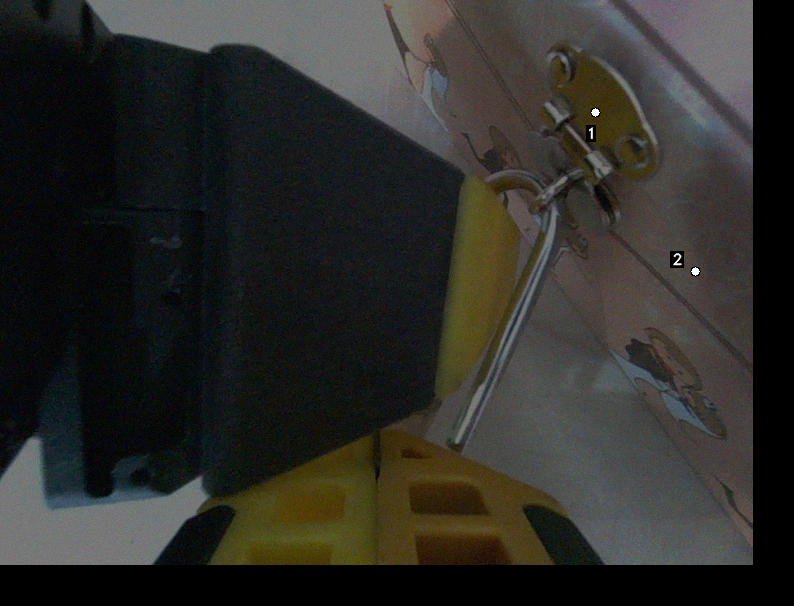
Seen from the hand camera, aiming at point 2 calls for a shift up.
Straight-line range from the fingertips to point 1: 7.3 centimeters.
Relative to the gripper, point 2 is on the right.
